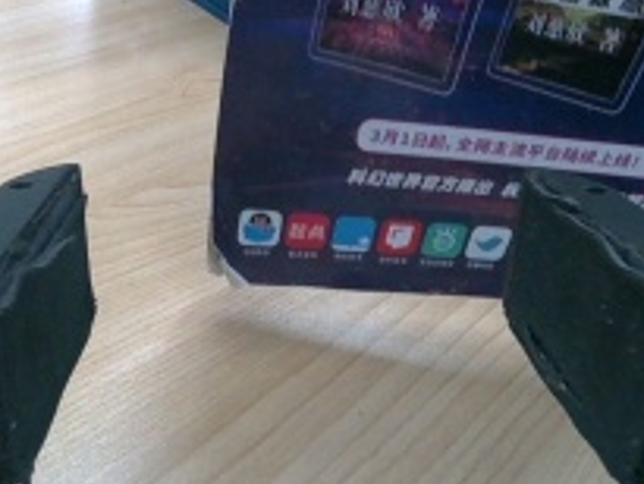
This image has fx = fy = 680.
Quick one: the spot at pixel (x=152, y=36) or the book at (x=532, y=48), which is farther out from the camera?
The spot at pixel (x=152, y=36) lies farther out.
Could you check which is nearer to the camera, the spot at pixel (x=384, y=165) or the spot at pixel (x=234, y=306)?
That's the spot at pixel (x=384, y=165).
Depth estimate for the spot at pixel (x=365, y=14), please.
17.6 cm.
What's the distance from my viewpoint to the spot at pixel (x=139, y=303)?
Approximately 24.3 cm.
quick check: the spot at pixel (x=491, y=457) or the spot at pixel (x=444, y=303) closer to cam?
the spot at pixel (x=491, y=457)
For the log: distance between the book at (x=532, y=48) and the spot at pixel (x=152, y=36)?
Straight line: 25.7 cm.
